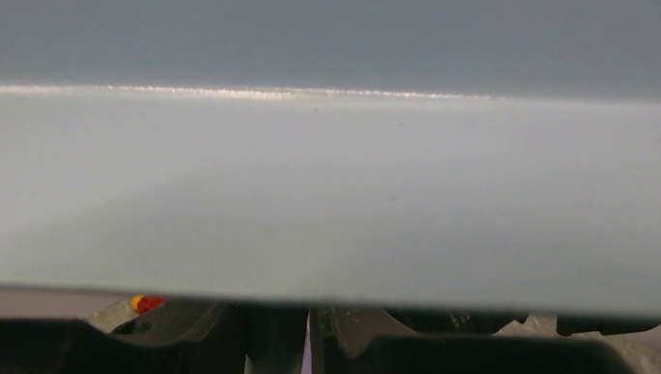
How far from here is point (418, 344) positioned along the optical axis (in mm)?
34

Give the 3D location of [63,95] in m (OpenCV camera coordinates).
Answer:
(-0.053, -0.018, 0.080)

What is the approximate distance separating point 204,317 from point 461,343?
6.1 cm

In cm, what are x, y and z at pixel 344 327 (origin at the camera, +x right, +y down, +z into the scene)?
(0.2, 2.6, 7.7)

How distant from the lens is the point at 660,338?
72.3cm

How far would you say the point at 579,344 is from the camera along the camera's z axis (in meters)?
0.034

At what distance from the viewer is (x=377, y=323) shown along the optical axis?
81 mm

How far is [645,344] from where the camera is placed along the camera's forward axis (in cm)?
71.3

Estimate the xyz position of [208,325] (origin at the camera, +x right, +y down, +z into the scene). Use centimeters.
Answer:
(-2.3, 2.6, 7.6)

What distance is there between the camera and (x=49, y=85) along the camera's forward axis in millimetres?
80

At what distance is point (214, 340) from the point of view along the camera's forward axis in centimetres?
7.6

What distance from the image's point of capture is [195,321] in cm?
7.8

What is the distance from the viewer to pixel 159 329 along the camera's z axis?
0.071 metres

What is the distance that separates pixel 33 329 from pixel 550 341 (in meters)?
0.042

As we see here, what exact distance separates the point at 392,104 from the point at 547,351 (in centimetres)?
6.1
